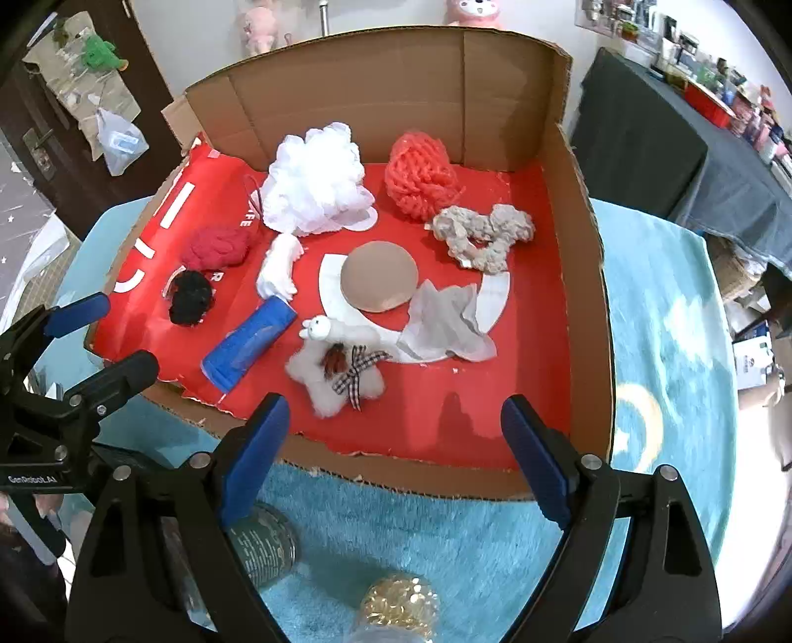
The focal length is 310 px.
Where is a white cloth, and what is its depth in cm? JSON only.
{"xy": [441, 327], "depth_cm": 18.1}
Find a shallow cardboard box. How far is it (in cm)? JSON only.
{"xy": [488, 92], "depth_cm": 18.6}
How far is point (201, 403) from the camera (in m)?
0.171
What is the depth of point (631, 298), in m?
0.189
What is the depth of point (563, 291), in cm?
16.7
